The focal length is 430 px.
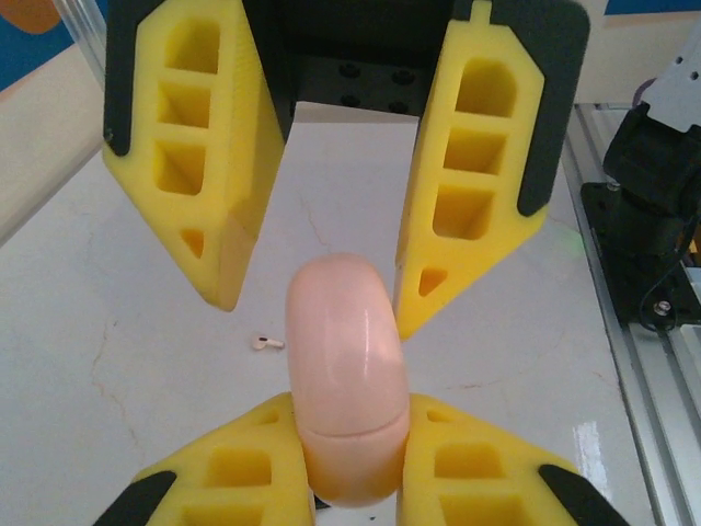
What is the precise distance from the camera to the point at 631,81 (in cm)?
62.3

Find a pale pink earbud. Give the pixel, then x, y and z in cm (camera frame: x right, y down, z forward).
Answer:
(267, 343), at (-8.0, 7.9, 40.9)

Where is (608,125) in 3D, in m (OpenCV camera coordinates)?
(0.366, -0.192, 0.607)

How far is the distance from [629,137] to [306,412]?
0.400 meters

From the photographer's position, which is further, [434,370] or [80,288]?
[80,288]

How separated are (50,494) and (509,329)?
0.404 m

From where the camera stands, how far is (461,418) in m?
0.077

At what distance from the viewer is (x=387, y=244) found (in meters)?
0.487

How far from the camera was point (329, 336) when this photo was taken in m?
0.071

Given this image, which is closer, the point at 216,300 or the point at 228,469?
the point at 228,469

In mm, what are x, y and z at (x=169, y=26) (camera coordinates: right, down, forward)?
(-35, -45, 81)

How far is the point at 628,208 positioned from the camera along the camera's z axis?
0.405 metres

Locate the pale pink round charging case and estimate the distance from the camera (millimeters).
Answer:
[345,373], 68 millimeters

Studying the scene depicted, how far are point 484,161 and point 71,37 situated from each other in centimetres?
82.6

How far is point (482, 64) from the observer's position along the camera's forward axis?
0.081 metres

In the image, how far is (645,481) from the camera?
304 millimetres

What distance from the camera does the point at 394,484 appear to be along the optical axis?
74 mm

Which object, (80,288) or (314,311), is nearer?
(314,311)
